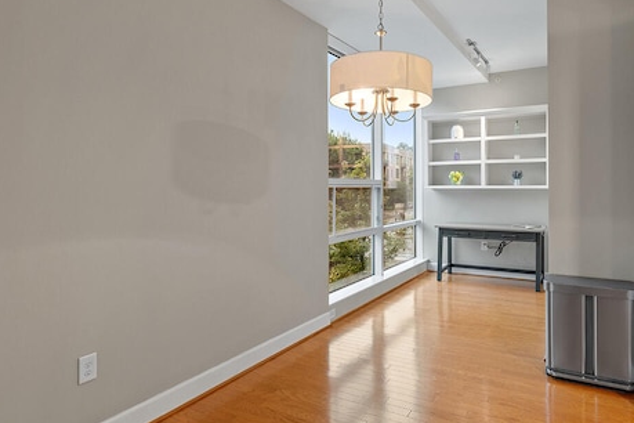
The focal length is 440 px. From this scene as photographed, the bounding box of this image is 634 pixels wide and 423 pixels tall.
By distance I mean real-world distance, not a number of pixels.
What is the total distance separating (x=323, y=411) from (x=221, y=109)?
1.93 meters

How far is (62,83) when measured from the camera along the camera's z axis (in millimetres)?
2070

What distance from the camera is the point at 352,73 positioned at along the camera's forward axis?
189 centimetres

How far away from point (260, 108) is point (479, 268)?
403cm

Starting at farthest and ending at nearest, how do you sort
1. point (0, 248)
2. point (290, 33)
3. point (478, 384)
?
point (290, 33) → point (478, 384) → point (0, 248)

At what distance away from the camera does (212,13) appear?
2796mm

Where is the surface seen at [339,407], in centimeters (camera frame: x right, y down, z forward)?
(13, 111, 257)

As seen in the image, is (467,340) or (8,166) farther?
(467,340)

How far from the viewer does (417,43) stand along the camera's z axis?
168 inches

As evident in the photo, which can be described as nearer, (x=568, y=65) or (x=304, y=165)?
(x=568, y=65)

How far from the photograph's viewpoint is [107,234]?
2290mm

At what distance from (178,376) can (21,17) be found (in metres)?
2.00

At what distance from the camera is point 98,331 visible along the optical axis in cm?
228

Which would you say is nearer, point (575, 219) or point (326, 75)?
point (575, 219)

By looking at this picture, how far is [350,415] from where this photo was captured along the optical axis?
2.47 metres

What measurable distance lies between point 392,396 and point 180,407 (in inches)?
48.9

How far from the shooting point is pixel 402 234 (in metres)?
5.97

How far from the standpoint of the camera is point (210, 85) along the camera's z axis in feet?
9.23

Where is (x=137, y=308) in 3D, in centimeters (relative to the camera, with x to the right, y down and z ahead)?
(-96, 52, 246)

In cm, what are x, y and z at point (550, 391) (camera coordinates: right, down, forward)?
(143, 110, 265)

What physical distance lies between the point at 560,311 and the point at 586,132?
1202 millimetres

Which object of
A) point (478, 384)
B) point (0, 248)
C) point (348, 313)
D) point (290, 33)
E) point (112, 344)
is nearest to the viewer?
point (0, 248)

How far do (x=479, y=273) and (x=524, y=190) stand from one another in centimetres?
125
